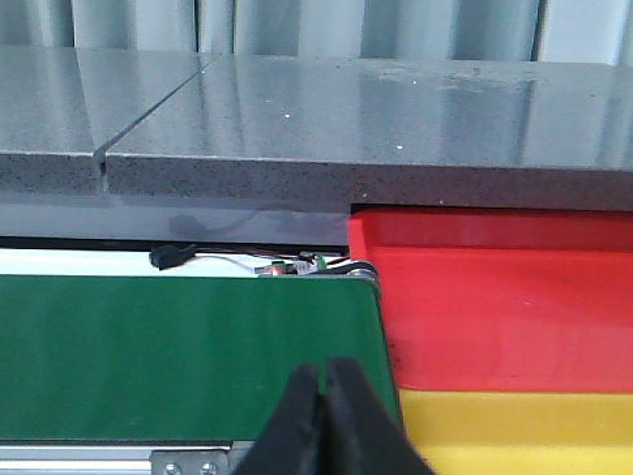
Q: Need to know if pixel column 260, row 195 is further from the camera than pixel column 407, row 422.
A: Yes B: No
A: A: Yes
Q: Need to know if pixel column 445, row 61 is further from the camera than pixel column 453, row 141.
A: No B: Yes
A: B: Yes
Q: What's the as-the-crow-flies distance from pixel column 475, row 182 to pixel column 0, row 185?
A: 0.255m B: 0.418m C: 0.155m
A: B: 0.418m
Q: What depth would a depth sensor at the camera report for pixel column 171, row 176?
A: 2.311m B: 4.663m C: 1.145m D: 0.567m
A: D: 0.567m
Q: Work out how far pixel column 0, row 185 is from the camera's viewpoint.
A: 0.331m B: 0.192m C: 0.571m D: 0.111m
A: C: 0.571m
